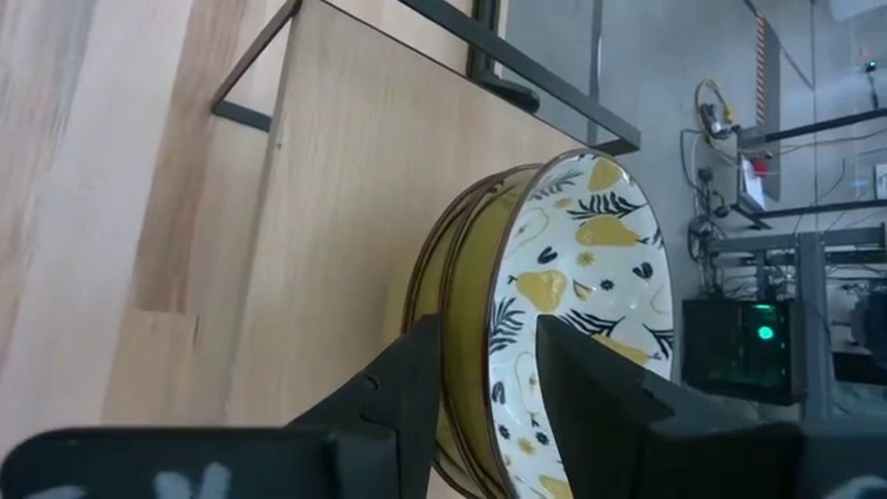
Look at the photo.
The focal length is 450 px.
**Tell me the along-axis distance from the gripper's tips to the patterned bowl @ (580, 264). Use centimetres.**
Roughly 6.2cm.

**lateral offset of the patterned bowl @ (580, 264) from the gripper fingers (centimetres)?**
Best guess: 4.0cm right.

